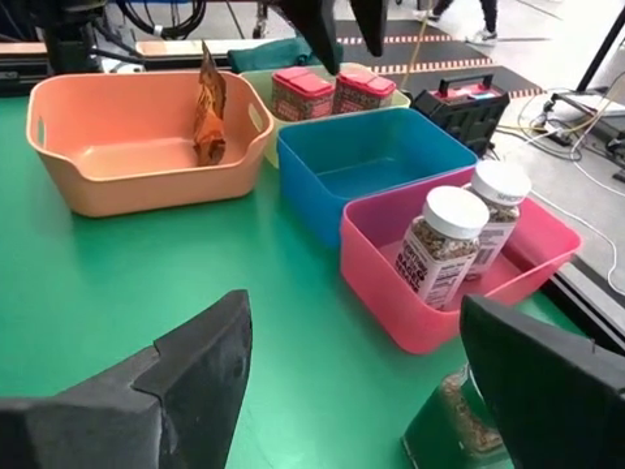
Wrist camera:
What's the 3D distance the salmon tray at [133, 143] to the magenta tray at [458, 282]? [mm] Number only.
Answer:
375
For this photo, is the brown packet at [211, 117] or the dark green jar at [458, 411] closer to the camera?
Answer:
dark green jar
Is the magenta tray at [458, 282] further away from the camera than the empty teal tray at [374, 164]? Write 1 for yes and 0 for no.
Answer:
0
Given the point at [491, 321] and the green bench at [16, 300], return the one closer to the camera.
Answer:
point at [491, 321]
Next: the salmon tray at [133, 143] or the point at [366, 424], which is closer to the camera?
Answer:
point at [366, 424]
